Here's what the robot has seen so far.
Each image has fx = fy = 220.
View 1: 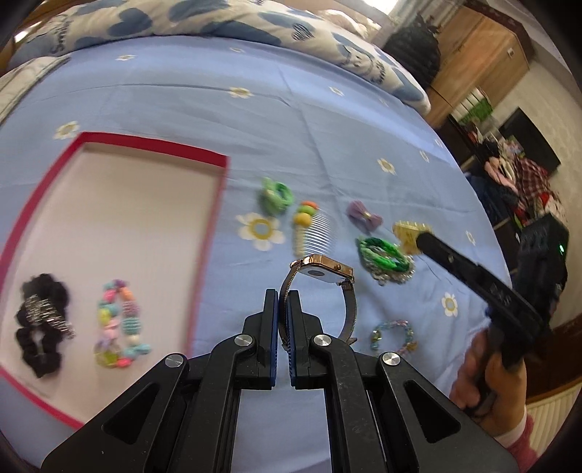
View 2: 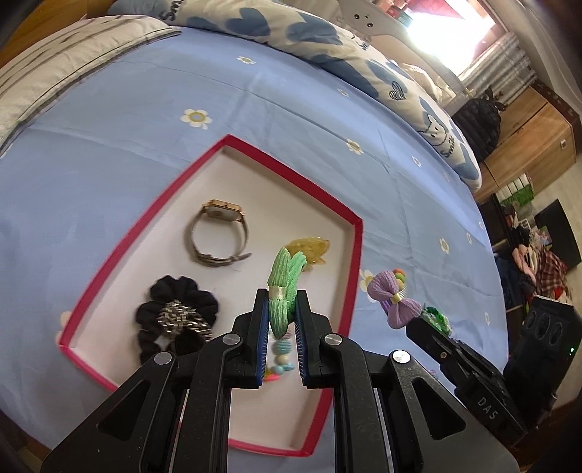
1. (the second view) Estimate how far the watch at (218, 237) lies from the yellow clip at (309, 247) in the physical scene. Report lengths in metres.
0.090 metres.
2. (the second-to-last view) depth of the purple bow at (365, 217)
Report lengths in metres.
0.286 metres.
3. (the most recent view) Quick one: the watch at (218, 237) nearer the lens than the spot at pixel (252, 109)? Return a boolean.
True
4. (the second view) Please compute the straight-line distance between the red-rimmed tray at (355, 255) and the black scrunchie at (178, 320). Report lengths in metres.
0.208 metres.
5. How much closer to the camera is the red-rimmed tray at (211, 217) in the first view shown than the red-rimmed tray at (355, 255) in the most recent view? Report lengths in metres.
0.046 metres.
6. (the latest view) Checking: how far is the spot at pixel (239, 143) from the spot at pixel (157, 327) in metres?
0.227 metres.
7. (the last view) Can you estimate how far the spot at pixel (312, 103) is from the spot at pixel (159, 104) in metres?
0.334 metres.
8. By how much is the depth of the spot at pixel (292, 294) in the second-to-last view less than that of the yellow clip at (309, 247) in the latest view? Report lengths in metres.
0.107 metres.
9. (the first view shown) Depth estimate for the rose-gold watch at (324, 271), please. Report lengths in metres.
0.131 metres.
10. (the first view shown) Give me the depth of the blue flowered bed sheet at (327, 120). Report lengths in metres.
0.415 metres.
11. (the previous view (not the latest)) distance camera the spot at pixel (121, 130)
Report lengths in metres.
0.227 metres.
